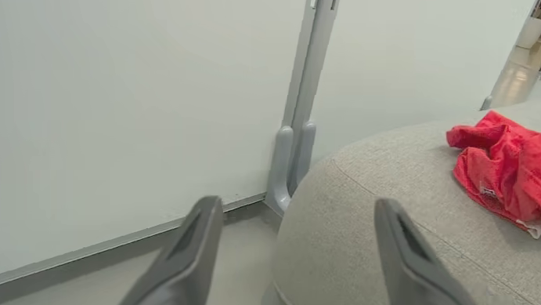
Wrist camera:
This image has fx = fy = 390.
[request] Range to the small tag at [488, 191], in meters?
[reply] 0.393
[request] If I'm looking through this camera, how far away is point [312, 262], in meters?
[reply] 0.476
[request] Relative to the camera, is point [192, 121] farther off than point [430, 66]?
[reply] No.
